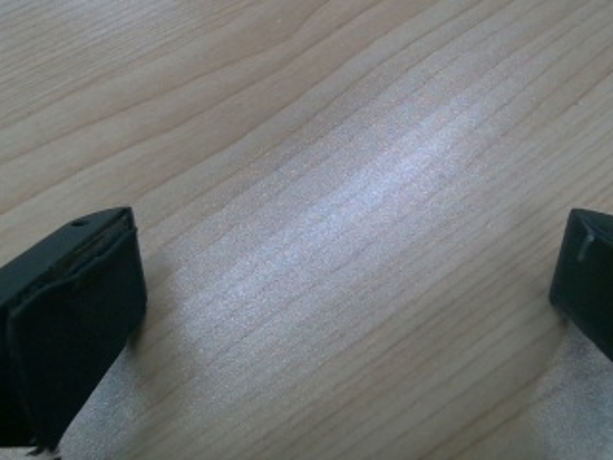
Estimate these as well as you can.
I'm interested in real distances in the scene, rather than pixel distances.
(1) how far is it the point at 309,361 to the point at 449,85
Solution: 8.9 centimetres
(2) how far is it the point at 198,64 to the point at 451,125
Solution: 7.7 centimetres
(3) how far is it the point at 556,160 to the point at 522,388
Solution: 6.3 centimetres
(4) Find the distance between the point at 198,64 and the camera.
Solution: 12.6 centimetres
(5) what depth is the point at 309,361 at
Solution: 9.7 centimetres
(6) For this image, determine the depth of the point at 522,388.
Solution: 9.4 centimetres
